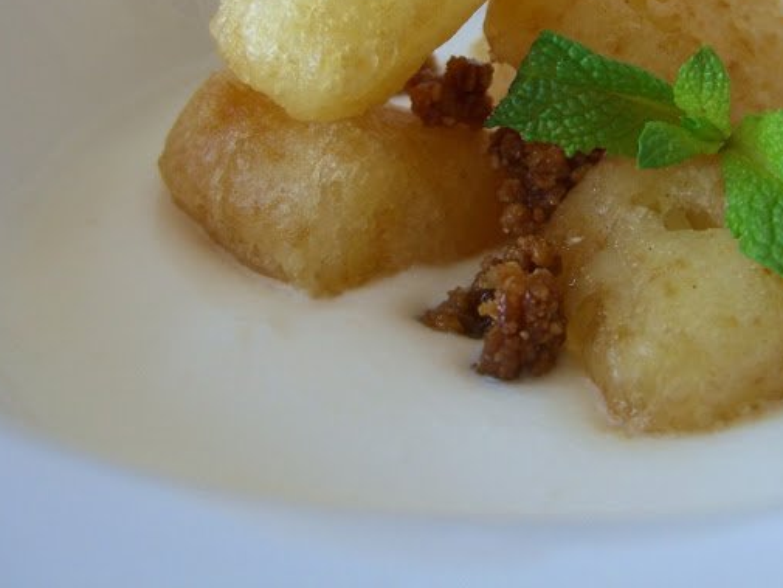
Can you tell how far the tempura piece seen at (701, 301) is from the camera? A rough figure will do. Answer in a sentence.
The photo places the tempura piece seen at (701, 301) at a depth of 23 centimetres.

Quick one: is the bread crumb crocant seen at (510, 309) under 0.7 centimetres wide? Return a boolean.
false

